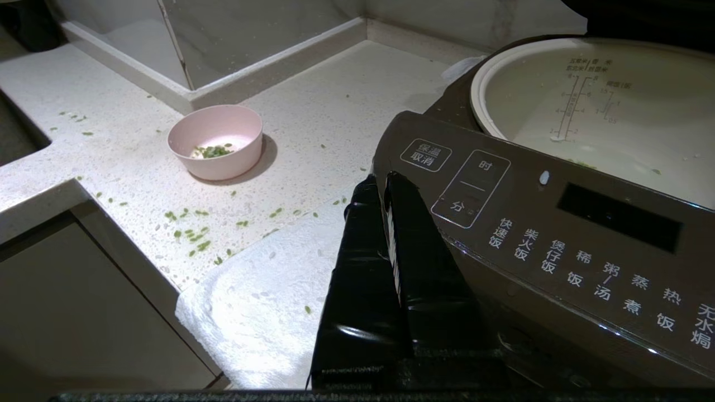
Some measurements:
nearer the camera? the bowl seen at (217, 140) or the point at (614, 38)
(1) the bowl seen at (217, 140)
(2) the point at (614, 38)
2
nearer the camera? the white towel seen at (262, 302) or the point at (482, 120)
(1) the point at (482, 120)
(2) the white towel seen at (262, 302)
1
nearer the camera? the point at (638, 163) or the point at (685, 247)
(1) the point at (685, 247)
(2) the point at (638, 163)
1
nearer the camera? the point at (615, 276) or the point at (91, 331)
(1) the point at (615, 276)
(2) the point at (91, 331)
1
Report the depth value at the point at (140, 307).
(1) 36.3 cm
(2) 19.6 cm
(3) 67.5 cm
3
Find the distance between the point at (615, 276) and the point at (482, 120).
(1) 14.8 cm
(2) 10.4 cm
1
